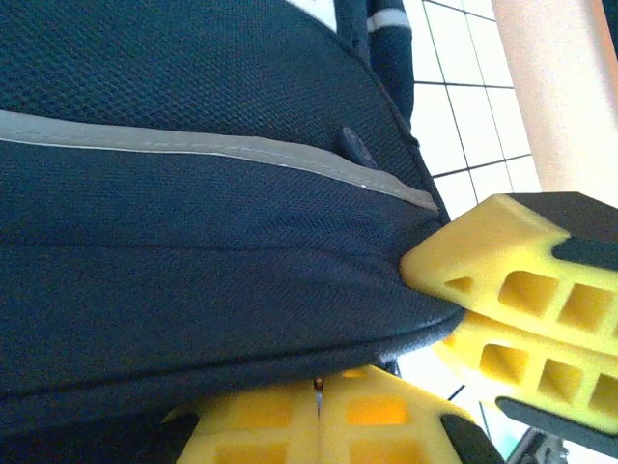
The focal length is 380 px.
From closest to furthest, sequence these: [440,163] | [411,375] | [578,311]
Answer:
[578,311] → [411,375] → [440,163]

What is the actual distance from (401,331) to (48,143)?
0.082 metres

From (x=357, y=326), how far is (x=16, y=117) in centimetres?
7.9

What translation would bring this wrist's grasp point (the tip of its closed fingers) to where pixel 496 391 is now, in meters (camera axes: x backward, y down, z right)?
(-0.008, 0.008, 0.050)

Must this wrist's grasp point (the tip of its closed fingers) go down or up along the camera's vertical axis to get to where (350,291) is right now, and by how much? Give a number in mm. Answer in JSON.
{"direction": "up", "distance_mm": 21}

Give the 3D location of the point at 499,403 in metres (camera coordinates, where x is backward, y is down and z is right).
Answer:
(-0.102, 0.045, 0.052)

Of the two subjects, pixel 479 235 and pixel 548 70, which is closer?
pixel 479 235

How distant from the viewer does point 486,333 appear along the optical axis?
3.86 inches

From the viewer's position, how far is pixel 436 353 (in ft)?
0.347

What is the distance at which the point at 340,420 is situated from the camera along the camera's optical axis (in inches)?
2.44

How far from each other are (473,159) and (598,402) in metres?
0.395

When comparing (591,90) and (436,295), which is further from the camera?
(591,90)

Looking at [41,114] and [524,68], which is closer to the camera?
[41,114]

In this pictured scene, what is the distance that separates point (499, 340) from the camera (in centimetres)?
9.7

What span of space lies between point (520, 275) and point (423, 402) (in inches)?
2.00

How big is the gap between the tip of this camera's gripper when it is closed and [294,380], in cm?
2.5

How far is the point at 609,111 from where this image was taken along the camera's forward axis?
526mm

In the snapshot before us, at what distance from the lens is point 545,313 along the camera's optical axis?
0.297 ft

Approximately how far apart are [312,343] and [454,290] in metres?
0.045

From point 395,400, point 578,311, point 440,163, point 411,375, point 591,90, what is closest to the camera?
point 395,400

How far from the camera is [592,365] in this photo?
9.0 centimetres

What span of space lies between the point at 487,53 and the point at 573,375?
0.539m

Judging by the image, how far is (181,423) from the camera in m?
0.060

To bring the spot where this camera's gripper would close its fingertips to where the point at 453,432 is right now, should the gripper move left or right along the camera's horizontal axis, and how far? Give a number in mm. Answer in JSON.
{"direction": "right", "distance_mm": 21}

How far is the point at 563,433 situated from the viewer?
0.098 metres

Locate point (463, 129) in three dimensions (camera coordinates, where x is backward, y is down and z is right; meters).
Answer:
(-0.443, -0.122, 0.183)

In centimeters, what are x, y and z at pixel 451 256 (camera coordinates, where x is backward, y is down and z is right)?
(-9.9, 0.6, 3.8)
